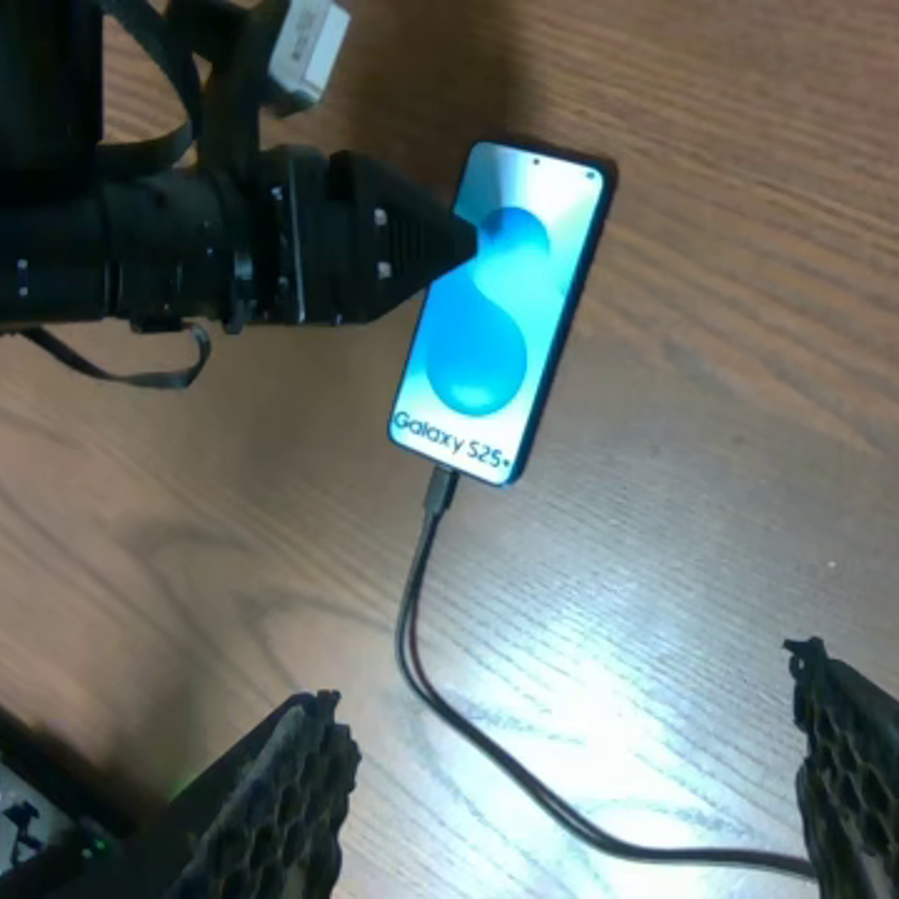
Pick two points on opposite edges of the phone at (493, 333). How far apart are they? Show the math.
Actual size ≈ 15.6 cm
Opposite edges: (452, 469), (548, 151)
Size in the image = √((548 - 452)² + (469 - 151)²) = 332 px
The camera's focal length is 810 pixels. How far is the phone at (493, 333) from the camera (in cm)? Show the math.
Distance from the camera = focal length × actual size / size in the image = 810 × 15.6 / 332 = 38.1 cm
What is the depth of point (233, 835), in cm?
6.5
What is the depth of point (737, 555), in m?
0.362
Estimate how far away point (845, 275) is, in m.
0.340
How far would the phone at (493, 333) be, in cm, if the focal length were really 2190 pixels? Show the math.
Distance from the camera = focal length × actual size / size in the image = 2190 × 15.6 / 332 = 102.9 cm
